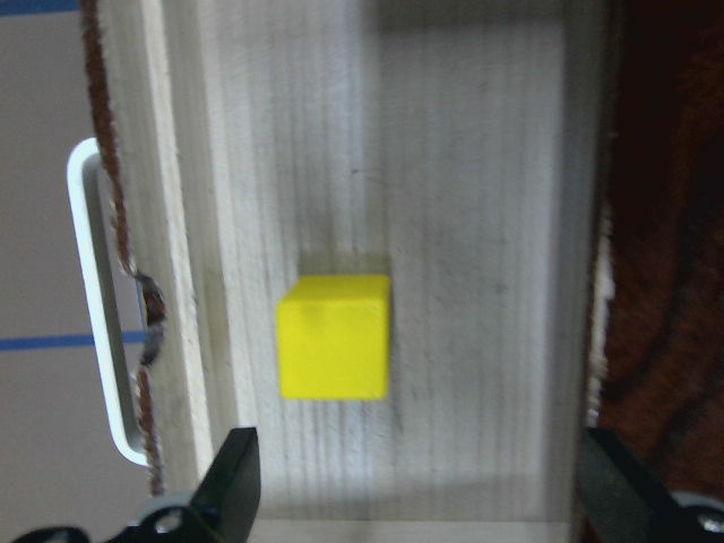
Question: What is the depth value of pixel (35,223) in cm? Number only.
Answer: 37.7

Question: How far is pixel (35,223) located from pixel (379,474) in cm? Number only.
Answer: 29.8

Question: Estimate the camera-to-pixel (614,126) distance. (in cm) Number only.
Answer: 17.1

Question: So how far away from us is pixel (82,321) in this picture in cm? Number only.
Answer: 39.3

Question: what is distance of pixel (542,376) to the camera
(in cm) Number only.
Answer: 28.1

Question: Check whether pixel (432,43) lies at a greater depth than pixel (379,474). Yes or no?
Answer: no

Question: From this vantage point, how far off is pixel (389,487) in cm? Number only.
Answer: 29.9

